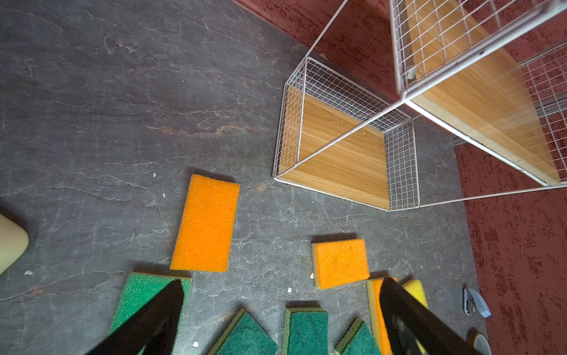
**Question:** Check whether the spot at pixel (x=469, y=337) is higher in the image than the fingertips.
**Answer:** no

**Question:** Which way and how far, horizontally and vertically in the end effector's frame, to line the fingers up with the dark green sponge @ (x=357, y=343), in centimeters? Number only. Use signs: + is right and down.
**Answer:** [13.1, 30.0]

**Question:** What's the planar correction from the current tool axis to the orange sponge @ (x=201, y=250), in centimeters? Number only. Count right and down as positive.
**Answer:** [-10.3, 11.3]

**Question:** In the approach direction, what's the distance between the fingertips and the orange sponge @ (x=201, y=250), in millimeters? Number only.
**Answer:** 135

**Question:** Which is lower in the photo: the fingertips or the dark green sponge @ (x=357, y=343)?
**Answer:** the dark green sponge @ (x=357, y=343)

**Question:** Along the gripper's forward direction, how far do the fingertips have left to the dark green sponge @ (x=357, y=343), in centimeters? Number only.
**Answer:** 12.1

